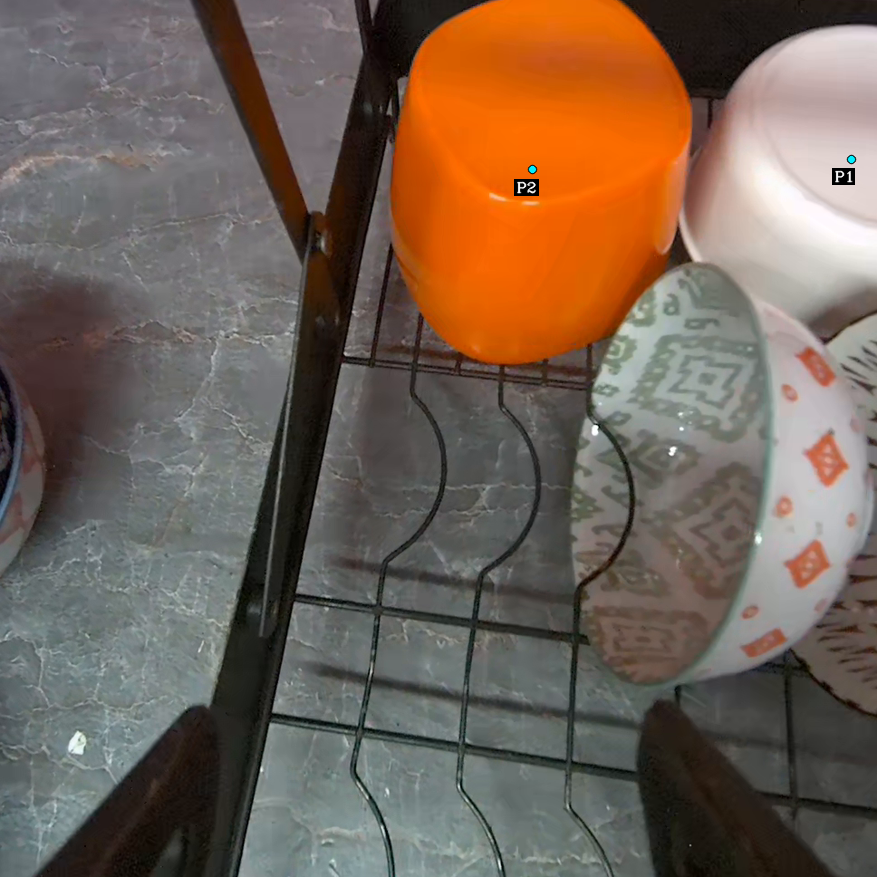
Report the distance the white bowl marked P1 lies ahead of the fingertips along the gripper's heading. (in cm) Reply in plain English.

16.0 cm along the approach axis.

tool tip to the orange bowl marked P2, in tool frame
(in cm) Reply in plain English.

Approximately 3.7 cm right, 6.1 cm up and 13.6 cm forward.

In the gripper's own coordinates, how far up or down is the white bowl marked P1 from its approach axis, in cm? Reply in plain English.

Shift 6.1 cm up to line up.

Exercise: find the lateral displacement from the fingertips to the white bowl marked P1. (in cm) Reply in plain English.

Something like 15.2 cm right.

